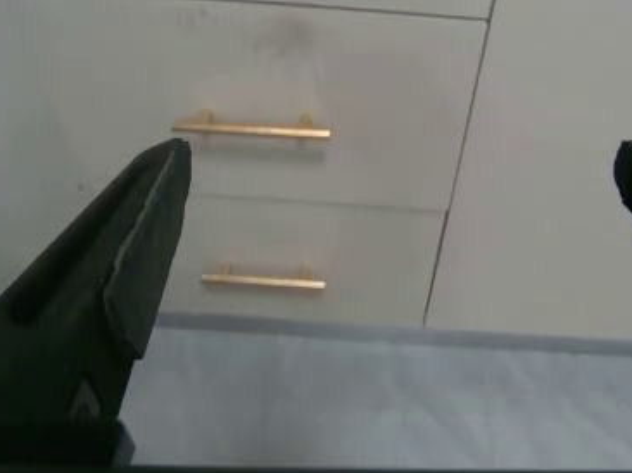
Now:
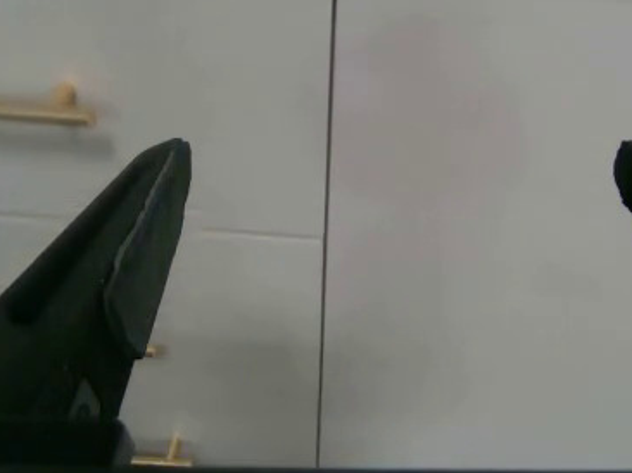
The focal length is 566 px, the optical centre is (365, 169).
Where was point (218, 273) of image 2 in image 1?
[381, 84]
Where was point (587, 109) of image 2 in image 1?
out of view
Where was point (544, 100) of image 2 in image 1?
out of view
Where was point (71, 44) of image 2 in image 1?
out of view
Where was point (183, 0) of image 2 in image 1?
out of view
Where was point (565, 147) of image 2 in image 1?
out of view
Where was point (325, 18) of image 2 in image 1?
out of view
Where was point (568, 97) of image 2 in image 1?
out of view
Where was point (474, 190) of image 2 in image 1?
out of view
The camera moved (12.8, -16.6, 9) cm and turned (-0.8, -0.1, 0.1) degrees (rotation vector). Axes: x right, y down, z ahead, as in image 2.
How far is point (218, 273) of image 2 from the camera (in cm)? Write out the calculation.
Same point in image 1: (381, 84)
Lens distortion: small
Corrected for the turn = (381, 84) rotated by (0.8, 0.1, -0.1) degrees = (382, 76)
Parallax in y = 76 − 273 = -197 px
Pixels from centre = 76 − 169 = -93 px
Depth = (focal length × move down − pixels from centre × move ahead) / parallax = (566 × (-16.6) − (-93) × 9) / (-197) = (-9395.6 − (-837)) / (-197) = -8558.6 / (-197) = 43.4 cm
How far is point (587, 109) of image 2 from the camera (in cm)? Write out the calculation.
Same point in image 1: out of view, so can't triangulate
Depth by eye ≈ 32.6 cm
